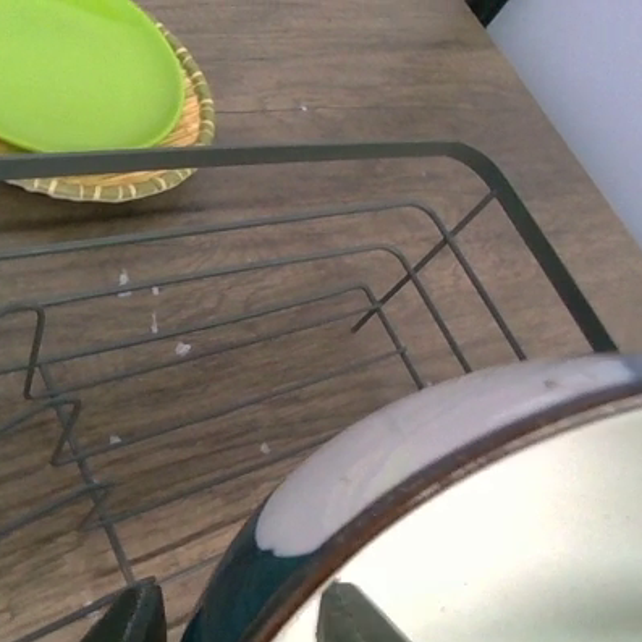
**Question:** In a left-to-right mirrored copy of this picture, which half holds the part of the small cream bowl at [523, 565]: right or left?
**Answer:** Left

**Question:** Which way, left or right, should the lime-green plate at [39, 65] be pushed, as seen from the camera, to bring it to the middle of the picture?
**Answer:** Right

